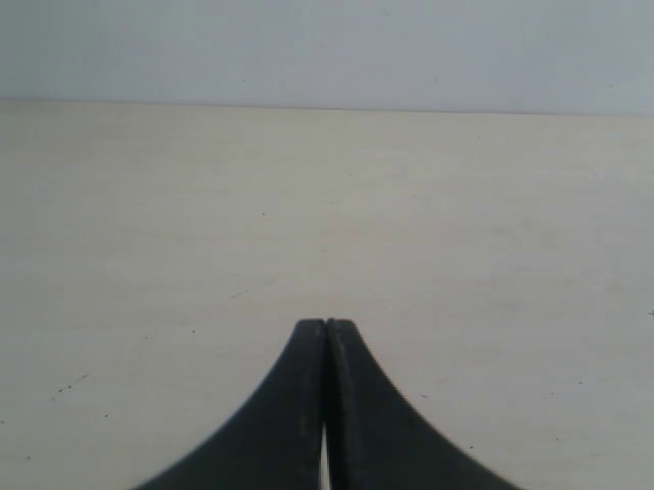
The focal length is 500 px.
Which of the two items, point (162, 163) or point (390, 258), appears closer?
point (390, 258)

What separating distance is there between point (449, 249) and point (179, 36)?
1.324ft

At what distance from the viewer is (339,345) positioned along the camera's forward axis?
101 millimetres

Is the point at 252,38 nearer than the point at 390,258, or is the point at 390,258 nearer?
the point at 390,258

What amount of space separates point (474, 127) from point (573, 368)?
1.252ft

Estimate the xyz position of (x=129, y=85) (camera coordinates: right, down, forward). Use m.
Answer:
(-0.242, -0.170, 0.628)

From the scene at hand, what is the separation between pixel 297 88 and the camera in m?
0.65

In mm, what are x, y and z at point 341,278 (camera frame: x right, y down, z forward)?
(13, 44, 397)

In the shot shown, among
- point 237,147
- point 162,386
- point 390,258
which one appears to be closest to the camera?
point 162,386

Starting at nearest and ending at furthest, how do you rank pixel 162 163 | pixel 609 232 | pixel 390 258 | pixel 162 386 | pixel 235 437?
pixel 235 437
pixel 162 386
pixel 390 258
pixel 609 232
pixel 162 163

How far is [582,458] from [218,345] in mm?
229

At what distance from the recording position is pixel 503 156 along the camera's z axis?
589 millimetres

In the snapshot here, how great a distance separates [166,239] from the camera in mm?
422

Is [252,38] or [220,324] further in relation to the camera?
[252,38]

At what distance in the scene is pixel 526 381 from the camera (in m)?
0.33

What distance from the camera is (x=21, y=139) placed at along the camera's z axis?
0.54 m

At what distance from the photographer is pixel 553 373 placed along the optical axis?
0.34m

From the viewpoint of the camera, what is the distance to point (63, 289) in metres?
0.37

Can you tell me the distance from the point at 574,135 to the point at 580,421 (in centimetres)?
44.5

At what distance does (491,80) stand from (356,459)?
678 millimetres

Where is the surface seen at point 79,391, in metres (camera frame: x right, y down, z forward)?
(-0.146, 0.100, 0.301)

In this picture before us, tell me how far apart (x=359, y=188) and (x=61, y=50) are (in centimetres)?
39.1

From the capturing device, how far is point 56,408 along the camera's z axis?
11.48 inches
